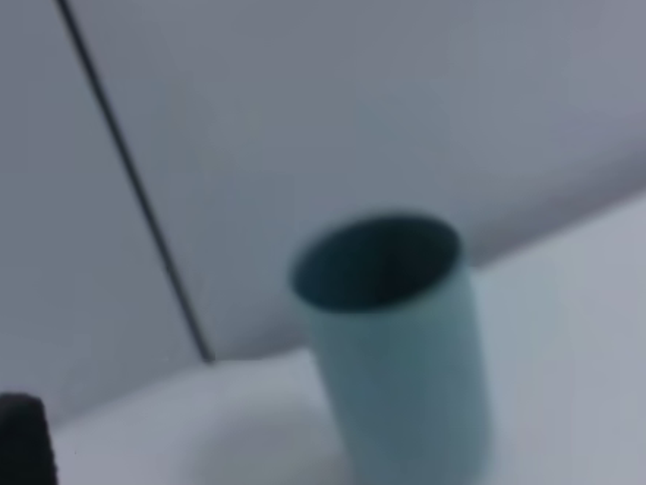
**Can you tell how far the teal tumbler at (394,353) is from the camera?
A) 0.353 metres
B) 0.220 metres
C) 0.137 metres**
A) 0.353 metres

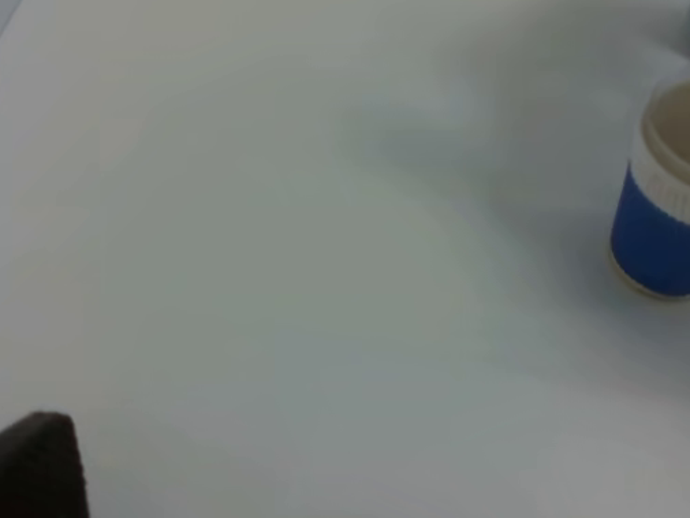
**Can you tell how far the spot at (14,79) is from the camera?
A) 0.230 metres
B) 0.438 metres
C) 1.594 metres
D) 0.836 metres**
B) 0.438 metres

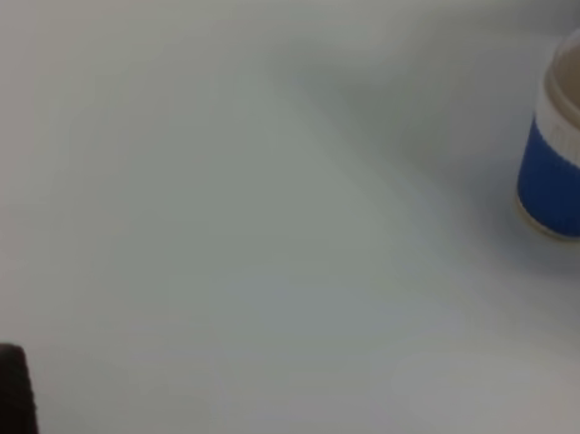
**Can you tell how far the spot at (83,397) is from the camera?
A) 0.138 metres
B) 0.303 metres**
B) 0.303 metres

